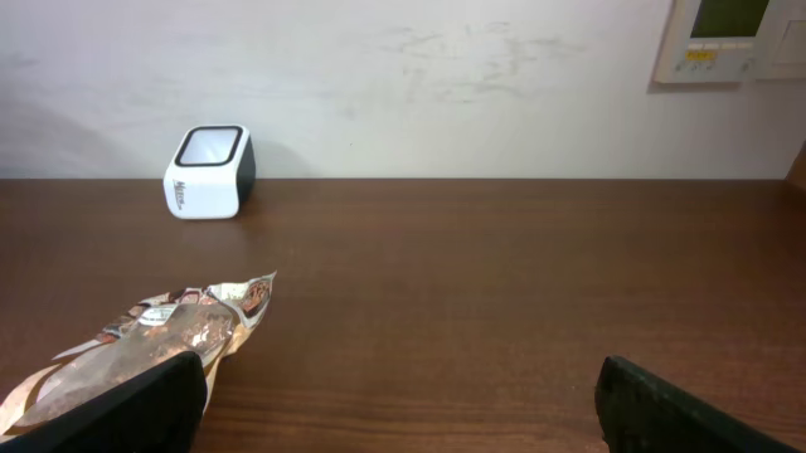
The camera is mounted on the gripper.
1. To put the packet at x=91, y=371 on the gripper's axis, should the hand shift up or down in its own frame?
down
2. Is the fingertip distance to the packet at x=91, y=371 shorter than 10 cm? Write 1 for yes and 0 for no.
0
